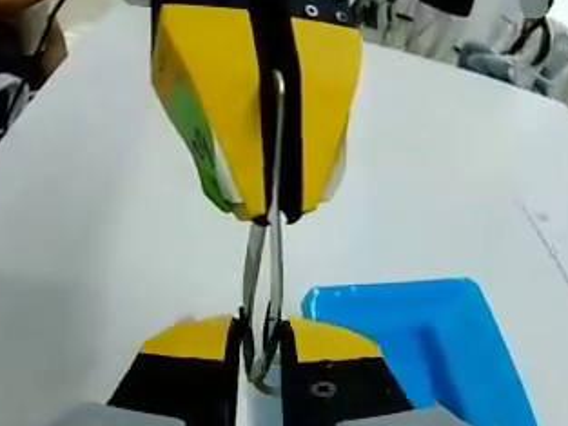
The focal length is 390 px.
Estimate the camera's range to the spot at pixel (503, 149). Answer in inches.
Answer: 20 inches
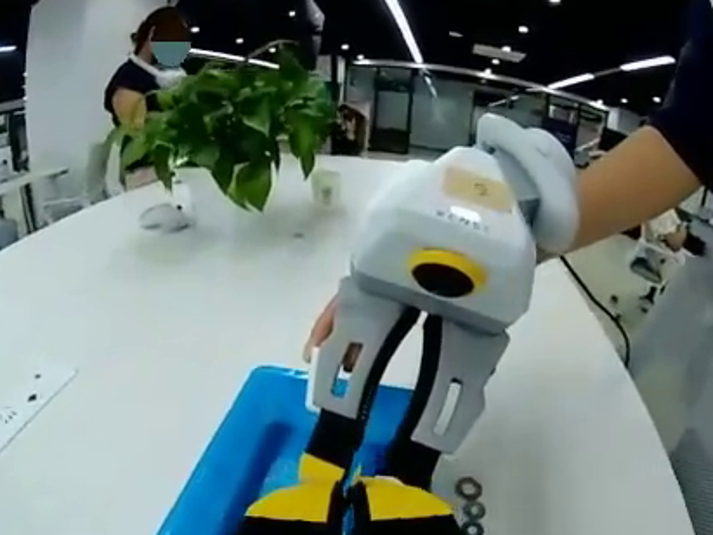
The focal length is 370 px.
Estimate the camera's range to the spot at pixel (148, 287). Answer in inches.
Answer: 17 inches
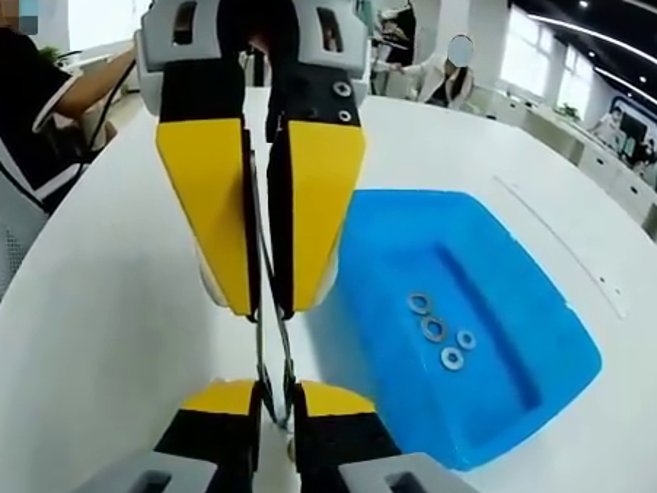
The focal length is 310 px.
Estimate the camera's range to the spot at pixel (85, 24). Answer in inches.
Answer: 93 inches
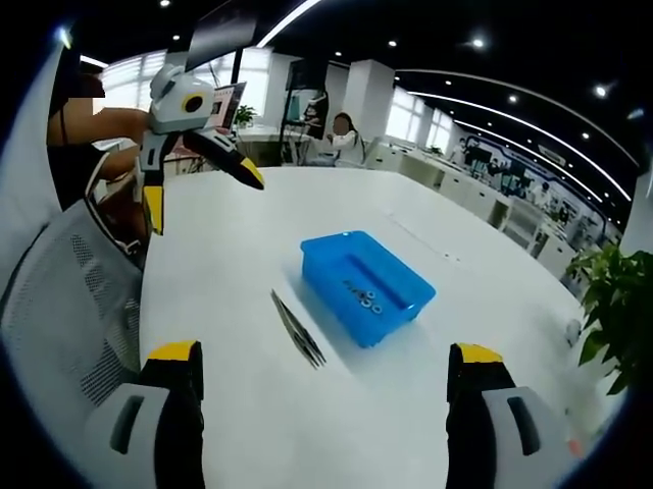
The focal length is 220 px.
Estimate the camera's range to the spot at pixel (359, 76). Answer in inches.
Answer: 122 inches
